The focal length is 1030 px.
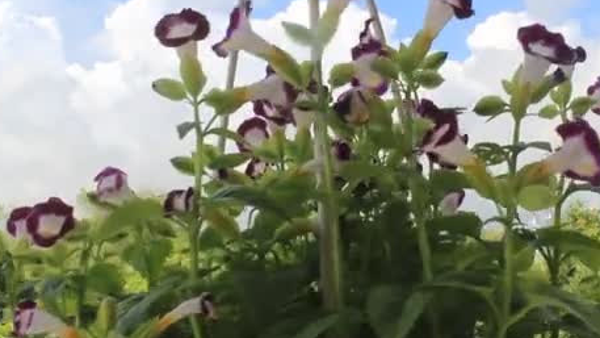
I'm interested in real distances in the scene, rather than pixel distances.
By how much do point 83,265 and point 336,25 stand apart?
29cm

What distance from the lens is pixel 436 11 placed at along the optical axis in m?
0.81

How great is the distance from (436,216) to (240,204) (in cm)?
18

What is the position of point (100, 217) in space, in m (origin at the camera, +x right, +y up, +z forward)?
(-0.16, -0.04, 0.84)

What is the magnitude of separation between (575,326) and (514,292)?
0.06 m

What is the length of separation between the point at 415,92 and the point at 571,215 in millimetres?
2577

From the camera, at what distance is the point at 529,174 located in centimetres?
70

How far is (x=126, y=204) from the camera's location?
74 cm

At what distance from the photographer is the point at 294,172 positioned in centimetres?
80

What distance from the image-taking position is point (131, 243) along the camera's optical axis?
2.80ft

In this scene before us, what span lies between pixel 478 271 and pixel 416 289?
0.22 feet

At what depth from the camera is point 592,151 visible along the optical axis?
708mm

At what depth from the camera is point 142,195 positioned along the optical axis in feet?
2.87

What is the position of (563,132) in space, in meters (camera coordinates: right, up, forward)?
(0.18, 0.03, 0.71)

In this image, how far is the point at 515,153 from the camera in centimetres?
75

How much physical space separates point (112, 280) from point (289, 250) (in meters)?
0.15

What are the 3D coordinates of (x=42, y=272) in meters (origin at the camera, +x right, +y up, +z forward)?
(-0.23, -0.09, 0.94)

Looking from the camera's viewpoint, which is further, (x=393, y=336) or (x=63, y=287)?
(x=63, y=287)

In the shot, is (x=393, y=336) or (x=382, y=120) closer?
(x=393, y=336)

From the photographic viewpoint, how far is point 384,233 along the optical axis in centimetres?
80
